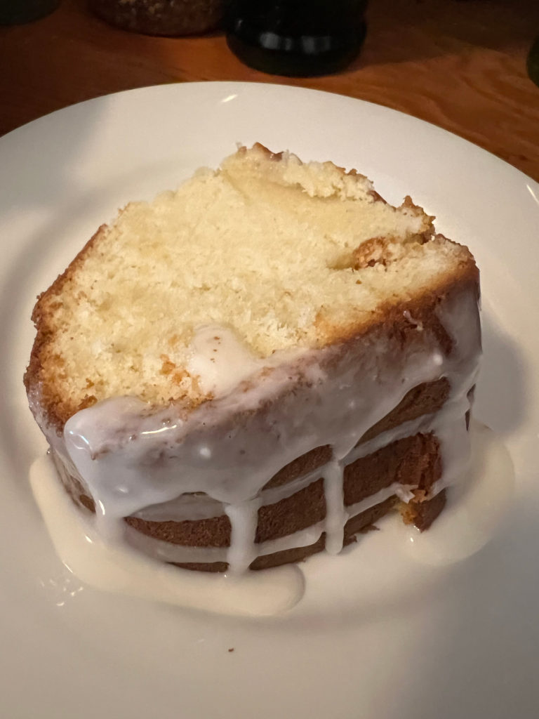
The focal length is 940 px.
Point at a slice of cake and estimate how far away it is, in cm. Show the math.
Pixel: (258, 364)
Edge pixels: (42, 425), (477, 306)
Size in pixels = √((477 - 42)² + (425 - 306)²) = 451 px
True size ≈ 9.5 cm
Depth = focal length × true size / size in pixels = 940 × 9.5 / 451 = 19.8 cm
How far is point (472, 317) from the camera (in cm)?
19.9
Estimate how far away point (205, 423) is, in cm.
17.9
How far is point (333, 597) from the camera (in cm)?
20.2
